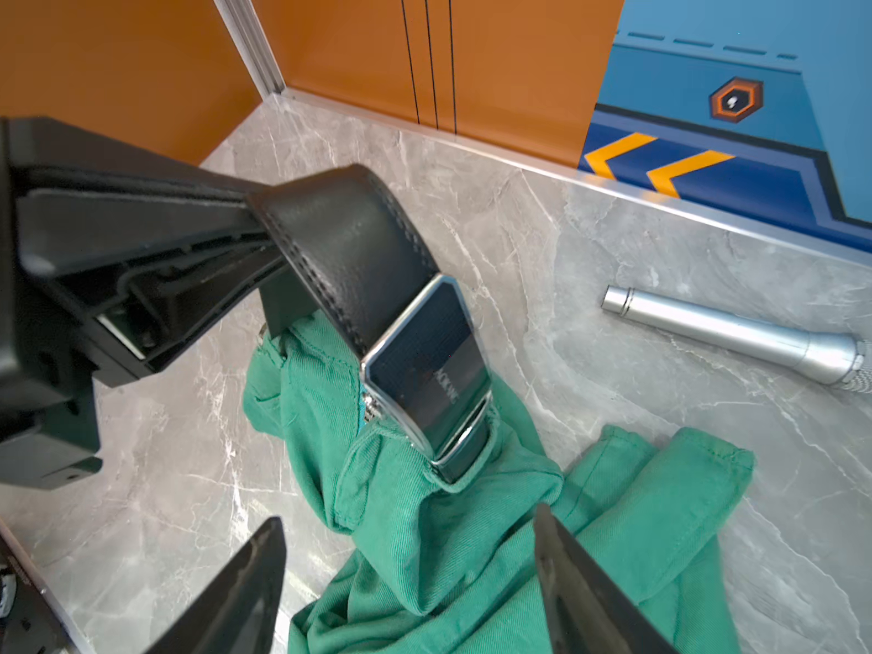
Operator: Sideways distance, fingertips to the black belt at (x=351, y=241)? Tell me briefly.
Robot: Looks like 0.019 meters left.
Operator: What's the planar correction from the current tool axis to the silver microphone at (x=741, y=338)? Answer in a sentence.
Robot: It's 0.320 meters right and 0.087 meters down in the gripper's frame.
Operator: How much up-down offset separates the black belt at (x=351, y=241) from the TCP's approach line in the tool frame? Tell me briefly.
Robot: About 0.058 meters up.
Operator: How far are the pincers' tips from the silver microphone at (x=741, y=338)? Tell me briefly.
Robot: Something like 0.420 meters.
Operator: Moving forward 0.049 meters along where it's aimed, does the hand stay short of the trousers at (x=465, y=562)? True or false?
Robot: True
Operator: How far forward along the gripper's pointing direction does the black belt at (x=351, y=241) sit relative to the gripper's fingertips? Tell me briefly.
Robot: About 0.049 meters along the axis.
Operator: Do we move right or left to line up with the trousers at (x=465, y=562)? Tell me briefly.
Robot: Confirmed: right.
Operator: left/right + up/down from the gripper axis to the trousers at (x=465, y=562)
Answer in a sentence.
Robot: In the gripper's own frame, pointing the fingers straight at the trousers at (x=465, y=562) calls for a shift of 0.037 meters right and 0.175 meters down.
